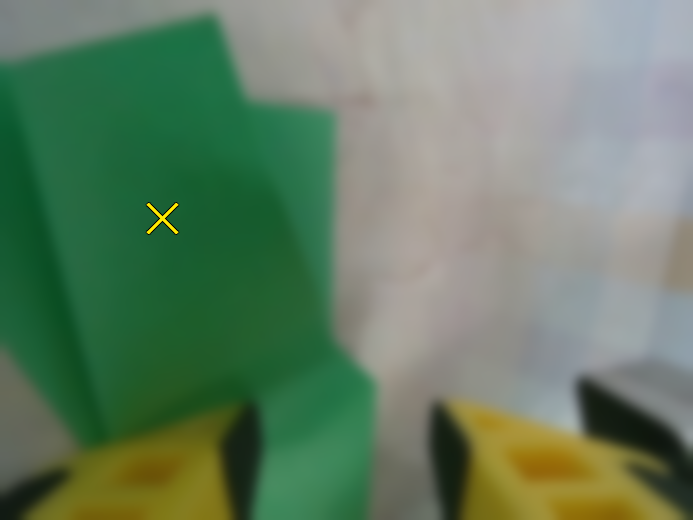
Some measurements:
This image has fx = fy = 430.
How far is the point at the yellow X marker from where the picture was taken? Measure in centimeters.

7.0

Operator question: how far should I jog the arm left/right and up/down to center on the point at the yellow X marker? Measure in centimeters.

left by 3.0, up by 4.8

